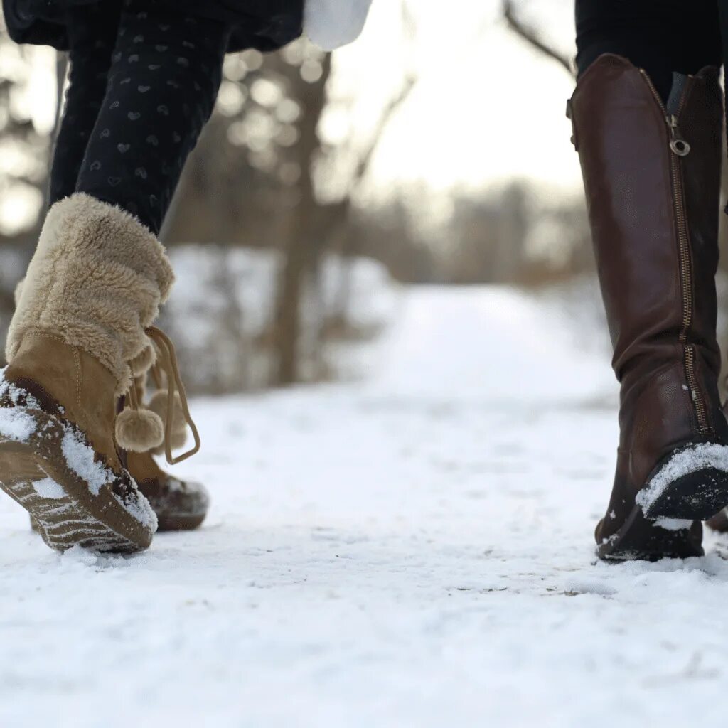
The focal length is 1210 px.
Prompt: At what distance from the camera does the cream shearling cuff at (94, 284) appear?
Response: approximately 104.2 centimetres

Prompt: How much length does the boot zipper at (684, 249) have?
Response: approximately 32.0 centimetres

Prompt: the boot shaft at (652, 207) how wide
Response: approximately 11.6 centimetres

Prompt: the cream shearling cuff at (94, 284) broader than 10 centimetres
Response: yes

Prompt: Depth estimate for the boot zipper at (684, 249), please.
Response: approximately 106.4 centimetres

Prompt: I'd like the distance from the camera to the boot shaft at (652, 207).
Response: approximately 107.2 centimetres

